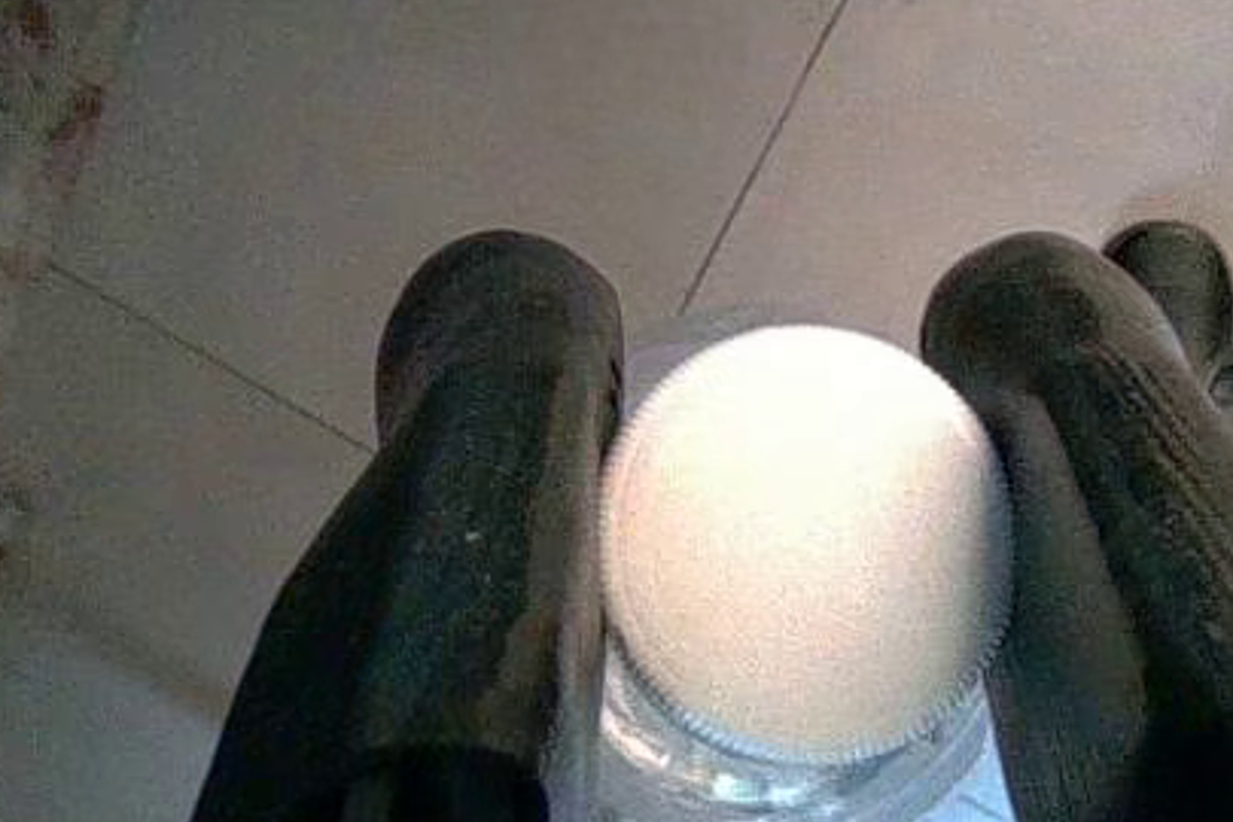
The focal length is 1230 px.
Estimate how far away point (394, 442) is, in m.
0.076
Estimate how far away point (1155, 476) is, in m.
0.070
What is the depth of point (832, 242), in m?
0.654
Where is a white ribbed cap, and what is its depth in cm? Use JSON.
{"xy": [802, 485], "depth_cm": 8.1}
